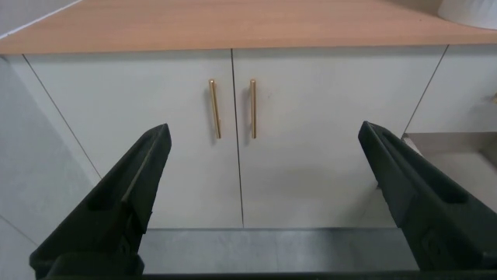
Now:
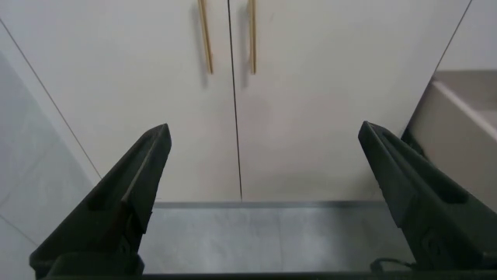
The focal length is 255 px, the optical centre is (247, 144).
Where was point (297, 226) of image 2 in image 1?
[292, 248]
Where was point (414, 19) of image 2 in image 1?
[385, 98]
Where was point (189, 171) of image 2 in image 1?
[198, 204]
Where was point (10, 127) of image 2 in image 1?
[54, 181]
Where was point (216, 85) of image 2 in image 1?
[223, 143]
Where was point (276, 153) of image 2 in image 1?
[273, 191]
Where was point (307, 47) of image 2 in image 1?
[299, 117]
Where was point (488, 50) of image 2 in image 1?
[448, 119]
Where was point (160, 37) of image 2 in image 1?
[178, 111]
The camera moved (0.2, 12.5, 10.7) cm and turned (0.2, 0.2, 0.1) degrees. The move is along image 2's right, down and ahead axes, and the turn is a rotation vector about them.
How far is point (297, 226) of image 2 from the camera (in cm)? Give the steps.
Match in image 1: (292, 248)
Lens distortion: small
Corrected for the turn = (292, 248) rotated by (-0.2, -0.2, -0.1) degrees = (291, 249)
Disparity in y = 249 - 226 = 23 px
Pixels from centre = 249 - 144 = 105 px
Depth = (focal length * move down - pixels from centre * move ahead) / disparity = (255 * 12.5 - 105 * 10.7) / 23 = (3187.5 - 1123.5) / 23 = 2064 / 23 = 89.7 cm
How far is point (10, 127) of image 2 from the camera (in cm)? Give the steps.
Match in image 1: (54, 181)
Lens distortion: too large to triangulate
Estimated depth ~ 49.9 cm
